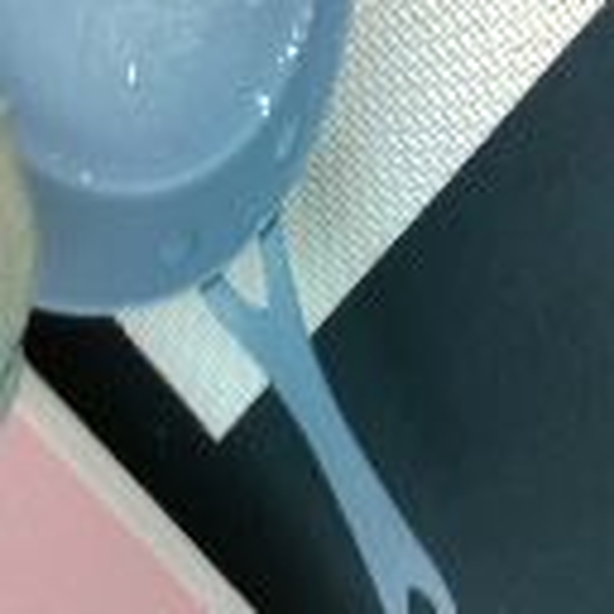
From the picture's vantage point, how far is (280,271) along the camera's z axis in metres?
0.125

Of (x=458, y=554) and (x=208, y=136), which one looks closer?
(x=208, y=136)

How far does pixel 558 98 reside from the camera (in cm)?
15.2

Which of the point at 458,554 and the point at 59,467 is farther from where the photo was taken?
the point at 458,554

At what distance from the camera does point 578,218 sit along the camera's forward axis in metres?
0.163

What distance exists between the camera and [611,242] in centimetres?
16.5

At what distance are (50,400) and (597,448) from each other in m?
0.163

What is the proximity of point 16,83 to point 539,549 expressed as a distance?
0.191 meters

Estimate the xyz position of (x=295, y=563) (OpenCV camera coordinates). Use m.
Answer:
(-0.004, 0.066, 0.206)

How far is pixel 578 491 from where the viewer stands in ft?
0.638

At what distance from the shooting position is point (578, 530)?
7.86 inches

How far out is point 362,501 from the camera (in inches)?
5.59

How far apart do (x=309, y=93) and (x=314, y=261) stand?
4.7 cm

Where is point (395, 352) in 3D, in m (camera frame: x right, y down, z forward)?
(0.027, 0.009, 0.179)

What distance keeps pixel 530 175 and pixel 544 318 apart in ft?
0.112

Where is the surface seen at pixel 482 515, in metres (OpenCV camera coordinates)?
(0.060, 0.052, 0.199)

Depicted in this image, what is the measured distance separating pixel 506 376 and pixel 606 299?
0.033m

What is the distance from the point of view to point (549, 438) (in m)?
0.188

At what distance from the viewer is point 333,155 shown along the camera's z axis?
15.7 cm

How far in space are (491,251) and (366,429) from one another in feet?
0.188
